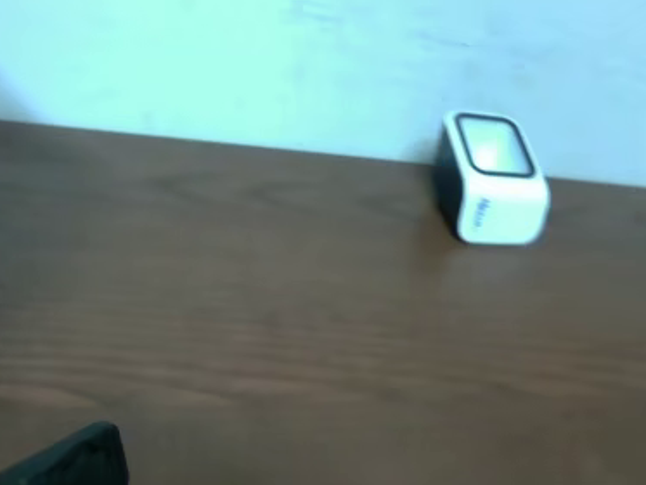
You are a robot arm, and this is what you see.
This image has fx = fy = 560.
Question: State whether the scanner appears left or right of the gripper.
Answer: Going by the photo, right.

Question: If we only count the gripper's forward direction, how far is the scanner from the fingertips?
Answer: 16.7 inches along the approach axis.

